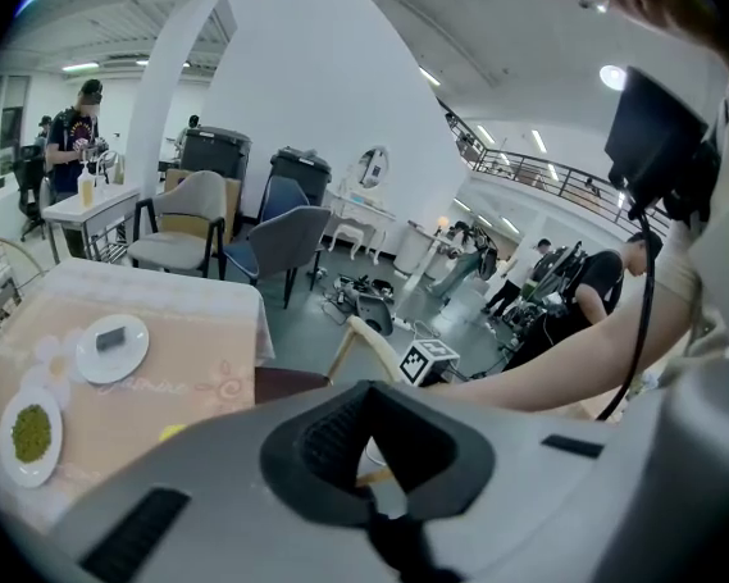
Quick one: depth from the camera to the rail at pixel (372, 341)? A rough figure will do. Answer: 0.5 m
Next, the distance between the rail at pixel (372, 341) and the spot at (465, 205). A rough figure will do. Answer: 5.7 m
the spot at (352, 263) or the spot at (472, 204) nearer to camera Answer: the spot at (352, 263)
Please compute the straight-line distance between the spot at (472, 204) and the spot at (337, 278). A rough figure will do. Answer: 4.9 m
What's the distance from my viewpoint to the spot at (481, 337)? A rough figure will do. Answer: 2.3 m
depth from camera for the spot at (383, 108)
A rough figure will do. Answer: 1.9 m
